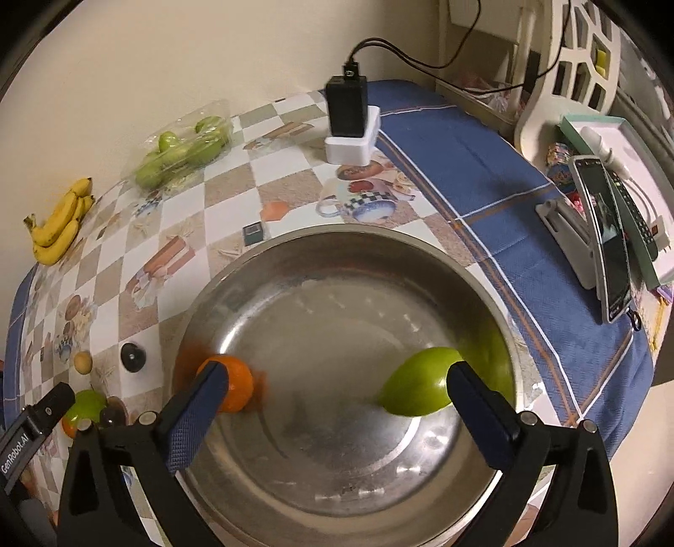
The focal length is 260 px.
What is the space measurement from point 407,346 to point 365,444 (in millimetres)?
75

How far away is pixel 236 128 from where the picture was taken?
0.358 meters

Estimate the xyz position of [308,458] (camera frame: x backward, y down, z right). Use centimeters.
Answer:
(-14.7, 11.5, -1.8)

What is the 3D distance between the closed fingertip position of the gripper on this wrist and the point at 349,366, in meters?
0.049

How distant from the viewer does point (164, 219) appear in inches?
10.66

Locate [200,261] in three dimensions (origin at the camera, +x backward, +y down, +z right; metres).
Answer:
(-0.231, -0.028, -0.134)

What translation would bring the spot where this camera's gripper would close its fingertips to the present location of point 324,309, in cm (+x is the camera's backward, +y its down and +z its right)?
(-6.5, -2.2, -0.9)

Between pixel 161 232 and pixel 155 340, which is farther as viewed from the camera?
pixel 161 232

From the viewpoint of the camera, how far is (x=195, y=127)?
327mm

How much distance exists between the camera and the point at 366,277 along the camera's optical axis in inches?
7.75

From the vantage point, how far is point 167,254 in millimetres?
242

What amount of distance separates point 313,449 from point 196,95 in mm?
543

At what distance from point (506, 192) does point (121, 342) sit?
0.456 meters

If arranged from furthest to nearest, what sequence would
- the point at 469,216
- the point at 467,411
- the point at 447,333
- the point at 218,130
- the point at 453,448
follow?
the point at 218,130 > the point at 469,216 > the point at 447,333 > the point at 453,448 > the point at 467,411

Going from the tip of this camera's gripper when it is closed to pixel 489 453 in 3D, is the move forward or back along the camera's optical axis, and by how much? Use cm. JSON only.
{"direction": "back", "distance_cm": 6.6}

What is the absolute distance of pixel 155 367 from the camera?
18.6cm

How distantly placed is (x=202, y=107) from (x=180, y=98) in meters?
0.058

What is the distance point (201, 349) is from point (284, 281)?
8.3 centimetres

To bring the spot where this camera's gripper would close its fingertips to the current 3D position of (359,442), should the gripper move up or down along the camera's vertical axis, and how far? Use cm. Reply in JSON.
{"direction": "down", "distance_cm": 6.6}

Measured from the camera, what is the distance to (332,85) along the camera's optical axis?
196 mm

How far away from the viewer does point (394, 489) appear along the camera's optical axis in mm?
131

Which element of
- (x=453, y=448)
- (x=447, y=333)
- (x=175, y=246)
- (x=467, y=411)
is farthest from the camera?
(x=175, y=246)

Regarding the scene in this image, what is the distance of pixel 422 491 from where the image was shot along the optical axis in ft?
0.413

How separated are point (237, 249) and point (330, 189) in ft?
0.369

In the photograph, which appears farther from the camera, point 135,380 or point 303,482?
point 135,380

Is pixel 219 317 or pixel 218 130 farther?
pixel 218 130

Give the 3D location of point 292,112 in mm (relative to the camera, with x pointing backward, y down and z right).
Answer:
(-356, -298, -72)
